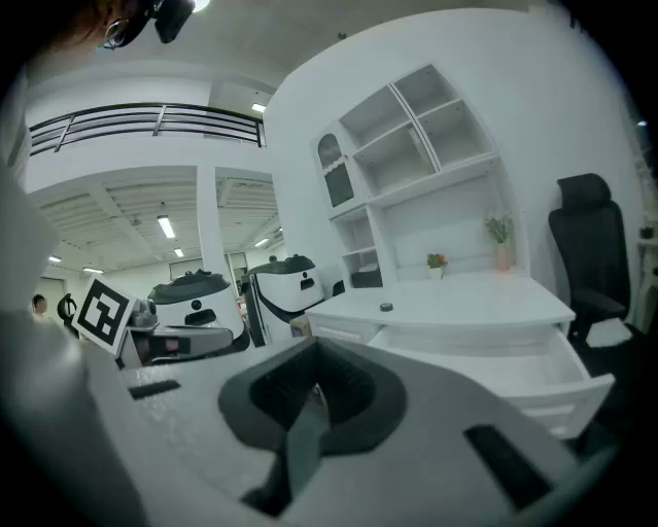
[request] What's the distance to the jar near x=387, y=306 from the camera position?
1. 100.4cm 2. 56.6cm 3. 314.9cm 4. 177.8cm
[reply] 2
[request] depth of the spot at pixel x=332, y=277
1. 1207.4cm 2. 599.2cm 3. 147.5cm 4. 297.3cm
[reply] 3
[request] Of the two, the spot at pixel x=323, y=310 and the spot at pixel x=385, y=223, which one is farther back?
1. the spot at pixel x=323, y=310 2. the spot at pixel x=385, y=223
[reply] 2
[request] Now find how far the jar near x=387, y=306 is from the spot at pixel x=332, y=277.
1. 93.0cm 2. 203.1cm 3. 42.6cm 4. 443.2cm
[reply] 1
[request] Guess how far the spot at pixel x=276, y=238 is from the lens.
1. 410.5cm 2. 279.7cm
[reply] 1
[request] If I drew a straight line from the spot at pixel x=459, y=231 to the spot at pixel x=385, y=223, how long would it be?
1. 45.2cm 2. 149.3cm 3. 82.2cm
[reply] 1
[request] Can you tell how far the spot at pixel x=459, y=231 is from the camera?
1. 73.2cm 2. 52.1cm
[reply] 1
